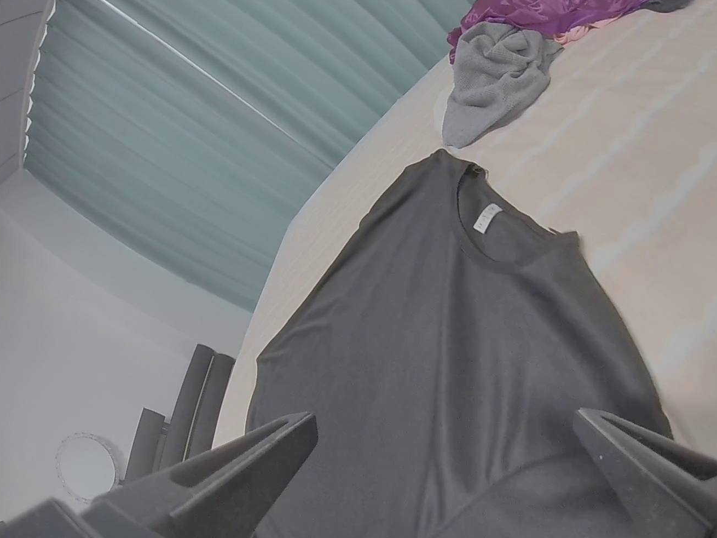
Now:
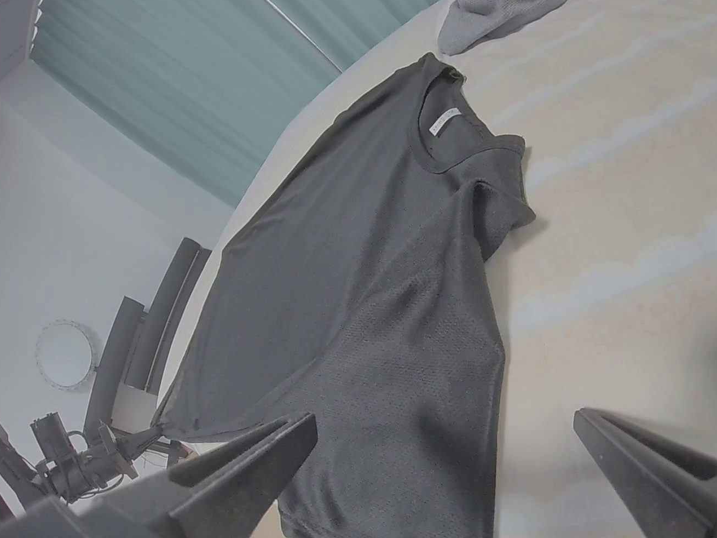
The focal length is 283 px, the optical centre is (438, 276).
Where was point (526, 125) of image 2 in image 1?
[571, 215]
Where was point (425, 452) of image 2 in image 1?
[591, 512]
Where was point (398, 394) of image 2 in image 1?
[547, 474]
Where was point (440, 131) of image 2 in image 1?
[487, 229]
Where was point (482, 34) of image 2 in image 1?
[488, 125]
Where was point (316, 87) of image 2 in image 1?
[310, 185]
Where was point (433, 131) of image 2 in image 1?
[479, 229]
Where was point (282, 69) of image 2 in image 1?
[275, 172]
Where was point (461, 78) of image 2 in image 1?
[482, 172]
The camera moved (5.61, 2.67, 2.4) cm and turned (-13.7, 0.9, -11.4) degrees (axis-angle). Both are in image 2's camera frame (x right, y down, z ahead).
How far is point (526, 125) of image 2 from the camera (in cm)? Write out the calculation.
Same point in image 1: (571, 215)
Lens distortion: too large to triangulate
Depth: about 17.5 cm
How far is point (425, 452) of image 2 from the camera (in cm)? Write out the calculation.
Same point in image 1: (591, 512)
Lens distortion: too large to triangulate
Depth: about 10.4 cm
